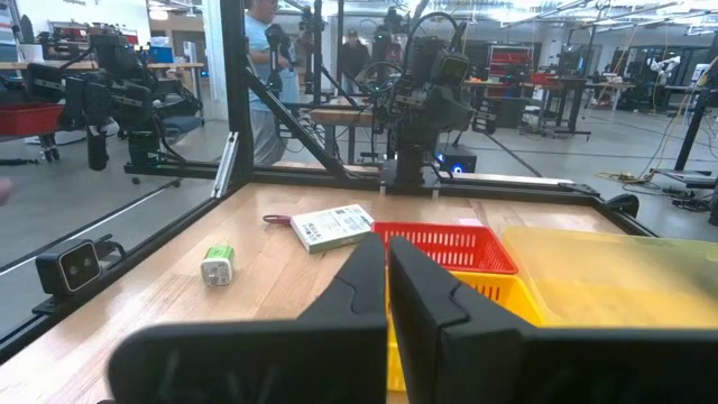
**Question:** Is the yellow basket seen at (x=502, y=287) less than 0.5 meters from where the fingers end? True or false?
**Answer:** True

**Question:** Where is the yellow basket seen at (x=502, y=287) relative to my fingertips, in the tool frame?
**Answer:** Right: 0.131 meters / down: 0.151 meters / forward: 0.213 meters

